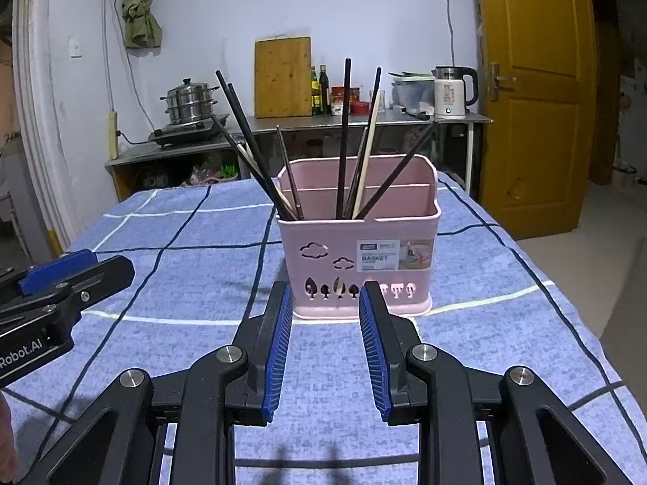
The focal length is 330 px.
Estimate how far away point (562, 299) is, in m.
0.28
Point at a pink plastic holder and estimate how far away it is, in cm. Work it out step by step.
Location: (329, 255)
Edge pixels: (281, 239), (435, 235)
Size in the image = √((435 − 281)² + (239 − 235)²) = 154 px
Real size ≈ 13.6 cm
Depth = focal length × real size / size in the image = 330 × 13.6 / 154 = 29.1 cm
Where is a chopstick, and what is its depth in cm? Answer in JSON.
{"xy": [376, 196], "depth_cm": 27.8}
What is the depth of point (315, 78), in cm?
163.5
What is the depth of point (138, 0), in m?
1.28
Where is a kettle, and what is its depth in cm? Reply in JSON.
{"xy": [450, 79], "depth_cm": 124.1}
